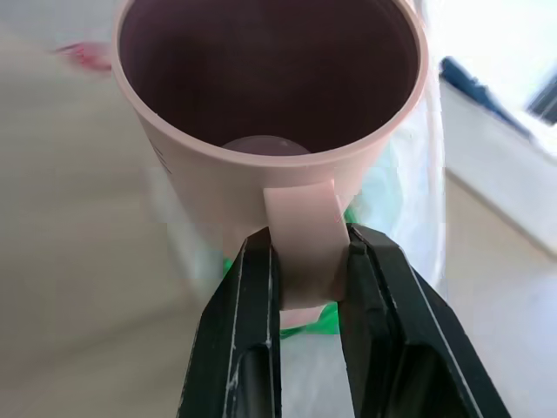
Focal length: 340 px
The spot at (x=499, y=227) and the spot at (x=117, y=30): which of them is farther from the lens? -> spot at (x=499, y=227)
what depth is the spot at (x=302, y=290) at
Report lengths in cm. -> 7.6
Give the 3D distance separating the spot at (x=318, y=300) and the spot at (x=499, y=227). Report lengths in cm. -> 38.3
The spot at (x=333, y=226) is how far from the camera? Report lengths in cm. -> 7.8
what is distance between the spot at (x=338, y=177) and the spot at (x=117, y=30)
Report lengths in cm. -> 6.4
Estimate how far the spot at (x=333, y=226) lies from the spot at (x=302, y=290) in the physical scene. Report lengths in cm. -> 1.6
